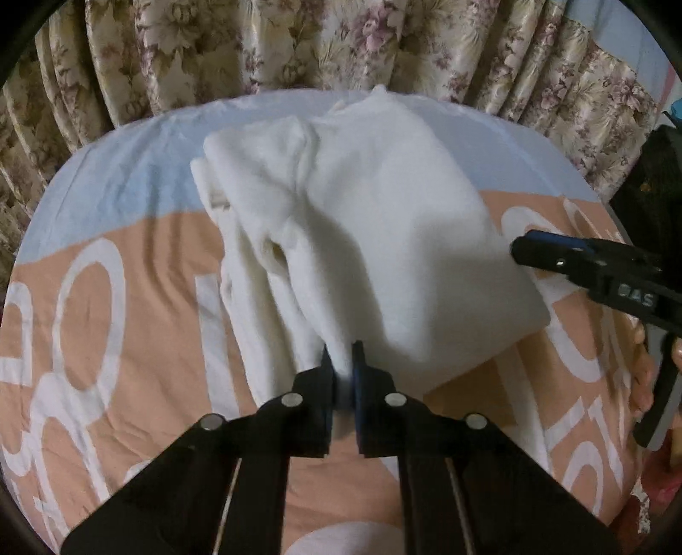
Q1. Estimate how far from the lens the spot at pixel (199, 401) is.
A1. 124 millimetres

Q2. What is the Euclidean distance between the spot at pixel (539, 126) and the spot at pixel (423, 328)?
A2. 812 millimetres

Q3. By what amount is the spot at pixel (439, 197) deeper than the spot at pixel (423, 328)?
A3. 28 millimetres

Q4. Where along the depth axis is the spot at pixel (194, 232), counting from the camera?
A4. 178 millimetres

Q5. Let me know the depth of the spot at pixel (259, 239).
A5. 133 millimetres

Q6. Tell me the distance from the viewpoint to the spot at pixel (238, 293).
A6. 139 millimetres

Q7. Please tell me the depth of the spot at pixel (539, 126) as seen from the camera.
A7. 502 millimetres

